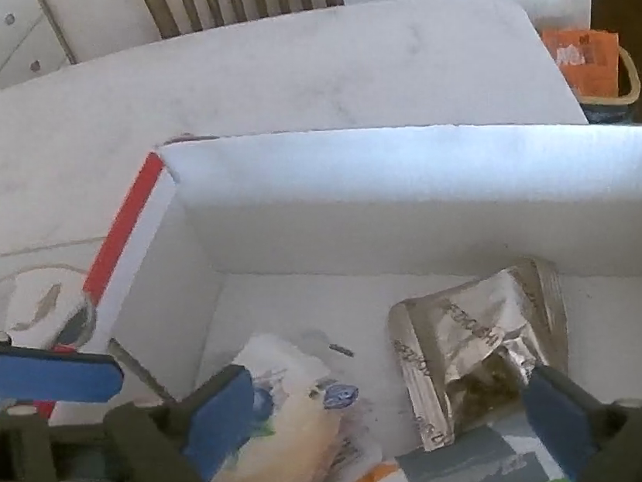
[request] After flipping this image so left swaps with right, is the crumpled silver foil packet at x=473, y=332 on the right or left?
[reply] left
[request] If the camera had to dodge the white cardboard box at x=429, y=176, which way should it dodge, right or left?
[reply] left
